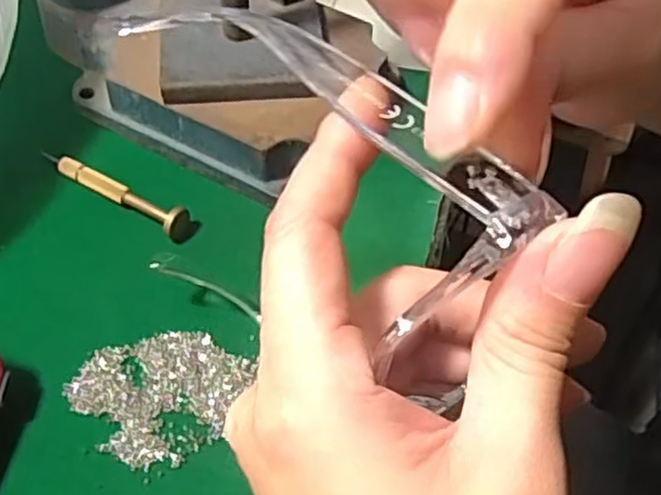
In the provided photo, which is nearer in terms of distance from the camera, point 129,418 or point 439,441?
point 439,441

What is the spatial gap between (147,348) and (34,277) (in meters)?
0.065

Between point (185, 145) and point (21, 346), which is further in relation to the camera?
point (185, 145)

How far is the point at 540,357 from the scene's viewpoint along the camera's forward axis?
0.135 m

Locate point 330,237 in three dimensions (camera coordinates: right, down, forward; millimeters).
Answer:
(0, -2, 147)

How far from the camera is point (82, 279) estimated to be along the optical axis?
0.318 metres

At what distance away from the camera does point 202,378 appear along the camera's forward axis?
0.293 metres

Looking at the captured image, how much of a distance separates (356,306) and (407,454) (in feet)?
0.147

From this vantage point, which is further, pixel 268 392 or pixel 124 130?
pixel 124 130

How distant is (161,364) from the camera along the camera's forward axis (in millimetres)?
295

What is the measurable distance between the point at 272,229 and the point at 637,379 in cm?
113.2

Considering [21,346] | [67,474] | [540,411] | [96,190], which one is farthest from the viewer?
[96,190]

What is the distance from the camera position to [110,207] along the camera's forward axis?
1.124ft

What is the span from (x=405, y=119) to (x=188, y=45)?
231 millimetres

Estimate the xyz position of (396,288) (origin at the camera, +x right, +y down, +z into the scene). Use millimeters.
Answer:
(16, 10, 167)

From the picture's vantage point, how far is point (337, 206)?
15.0cm

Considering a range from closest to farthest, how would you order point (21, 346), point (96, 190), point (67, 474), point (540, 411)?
point (540, 411)
point (67, 474)
point (21, 346)
point (96, 190)

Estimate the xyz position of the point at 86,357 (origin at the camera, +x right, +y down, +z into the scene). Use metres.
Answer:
(-0.106, 0.048, 0.296)

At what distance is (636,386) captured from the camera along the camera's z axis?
3.715ft

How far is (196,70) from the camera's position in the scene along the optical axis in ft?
1.129

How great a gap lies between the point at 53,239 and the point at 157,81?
89 mm

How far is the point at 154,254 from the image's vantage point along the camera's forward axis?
1.077 feet

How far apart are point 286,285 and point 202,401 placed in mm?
162
